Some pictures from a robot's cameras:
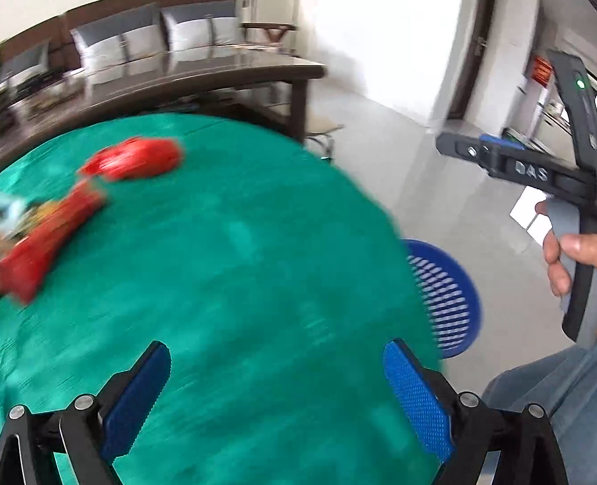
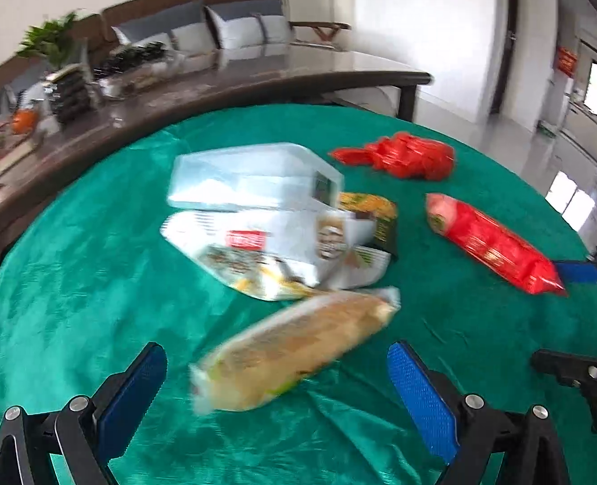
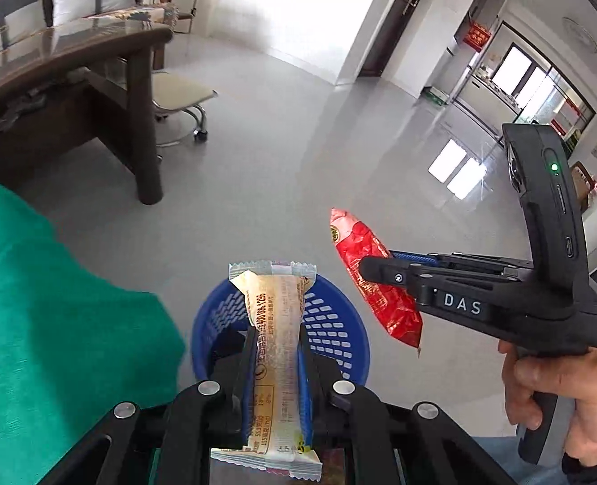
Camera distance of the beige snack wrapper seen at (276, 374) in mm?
About 94 mm

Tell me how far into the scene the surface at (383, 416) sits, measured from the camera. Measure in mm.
About 61 mm

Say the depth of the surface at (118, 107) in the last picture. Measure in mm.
About 500 mm

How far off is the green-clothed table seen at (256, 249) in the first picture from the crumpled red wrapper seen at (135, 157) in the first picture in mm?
About 156 mm

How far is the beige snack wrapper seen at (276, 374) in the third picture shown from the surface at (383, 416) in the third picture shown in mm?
About 46 mm

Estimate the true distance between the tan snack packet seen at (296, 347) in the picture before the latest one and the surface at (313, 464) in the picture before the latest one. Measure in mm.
About 54 mm

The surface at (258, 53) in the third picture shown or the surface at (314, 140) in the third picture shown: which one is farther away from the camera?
The surface at (258, 53) in the third picture shown

